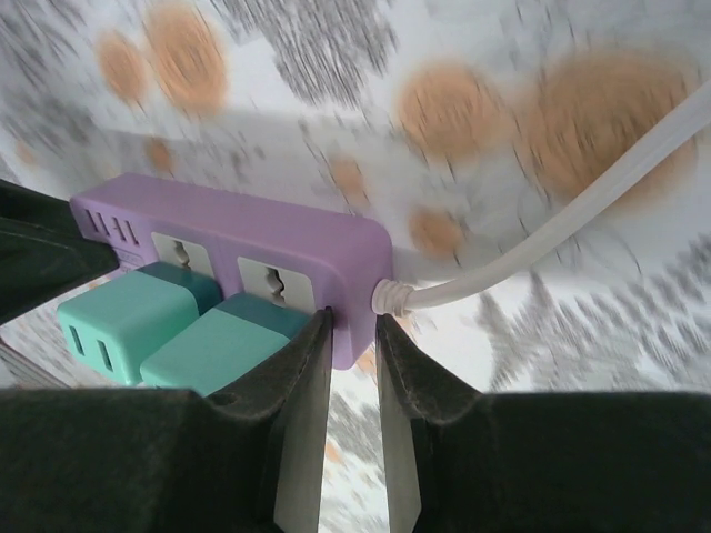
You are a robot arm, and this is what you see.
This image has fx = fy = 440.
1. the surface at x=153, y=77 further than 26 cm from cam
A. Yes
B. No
B
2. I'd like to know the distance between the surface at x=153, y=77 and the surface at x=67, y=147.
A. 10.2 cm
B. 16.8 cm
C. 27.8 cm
A
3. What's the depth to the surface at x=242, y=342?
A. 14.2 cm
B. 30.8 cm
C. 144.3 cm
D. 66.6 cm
A
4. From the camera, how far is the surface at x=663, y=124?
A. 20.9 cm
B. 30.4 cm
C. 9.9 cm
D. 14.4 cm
C
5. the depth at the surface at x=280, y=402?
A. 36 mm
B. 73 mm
B
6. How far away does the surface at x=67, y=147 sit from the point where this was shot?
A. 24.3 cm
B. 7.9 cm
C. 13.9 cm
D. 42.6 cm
A
